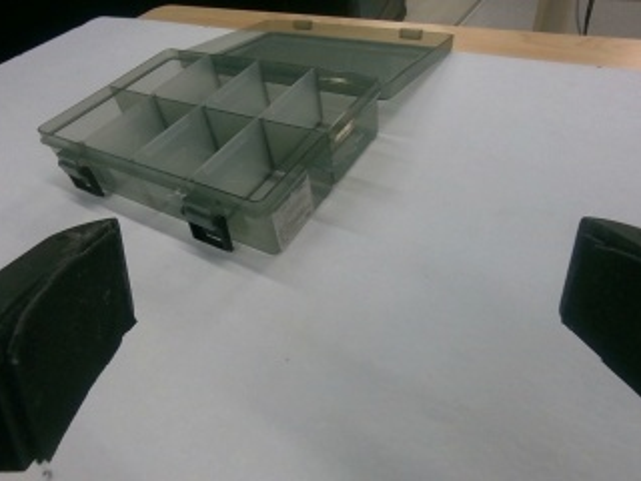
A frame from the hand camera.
How far does the spot at pixel (x=453, y=207) lie from the point of view of this shot?
1) 113 mm 2) 247 mm 3) 51 mm 4) 23 mm
2
Out of the spot at pixel (x=601, y=445) and the spot at pixel (x=211, y=409), which is closer in?
1) the spot at pixel (x=211, y=409) 2) the spot at pixel (x=601, y=445)
2
Is the spot at pixel (x=479, y=51) in excess of 600 mm from the lens?
1) Yes 2) No
2
